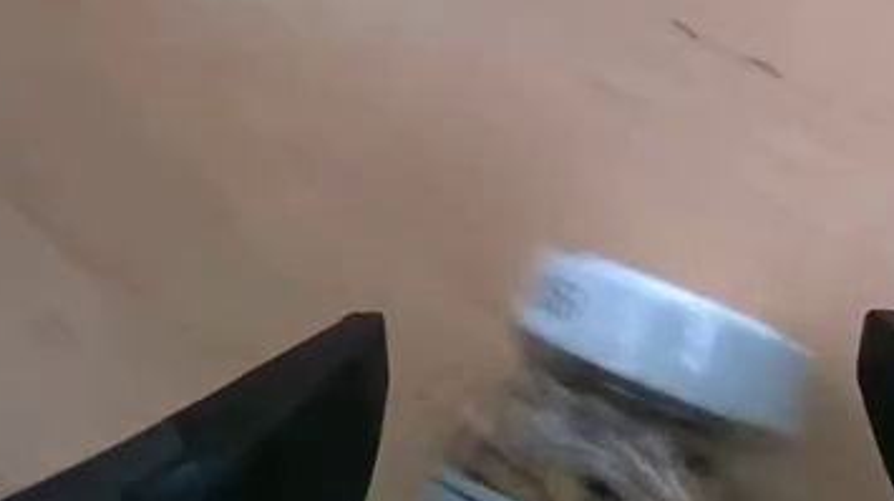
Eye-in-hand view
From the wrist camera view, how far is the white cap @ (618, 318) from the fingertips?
0.5 cm
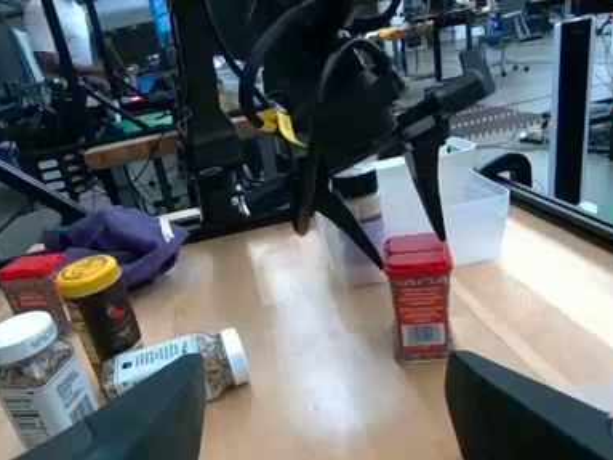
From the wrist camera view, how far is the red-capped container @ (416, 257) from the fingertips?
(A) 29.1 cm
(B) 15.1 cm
(A)
